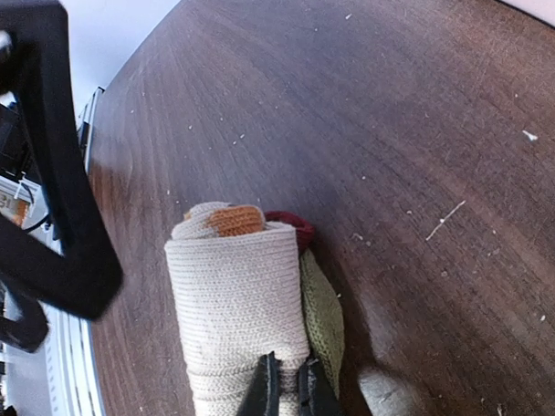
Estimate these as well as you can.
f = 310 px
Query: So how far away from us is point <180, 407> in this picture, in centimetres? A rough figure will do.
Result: About 12 centimetres.
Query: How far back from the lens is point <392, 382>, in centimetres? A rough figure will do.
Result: About 8 centimetres.
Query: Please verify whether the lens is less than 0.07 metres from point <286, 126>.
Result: Nope.
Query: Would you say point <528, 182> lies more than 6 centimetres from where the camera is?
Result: Yep.
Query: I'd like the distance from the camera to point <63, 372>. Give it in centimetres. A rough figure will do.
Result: About 21 centimetres.
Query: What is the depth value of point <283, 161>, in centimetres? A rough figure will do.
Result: About 13 centimetres.
